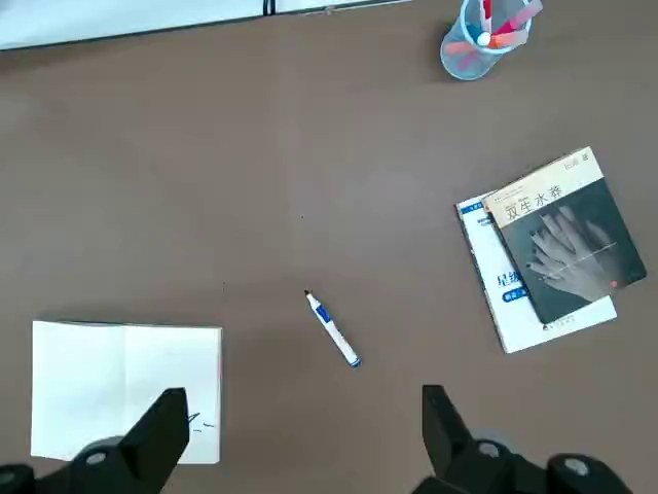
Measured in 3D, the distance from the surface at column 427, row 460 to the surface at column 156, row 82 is 28 inches.
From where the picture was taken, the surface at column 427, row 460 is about 24 inches away.
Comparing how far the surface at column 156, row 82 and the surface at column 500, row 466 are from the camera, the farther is the surface at column 156, row 82.
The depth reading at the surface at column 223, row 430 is 24 inches.
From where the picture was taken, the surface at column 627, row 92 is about 23 inches away.
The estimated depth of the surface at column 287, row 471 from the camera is 24 inches.
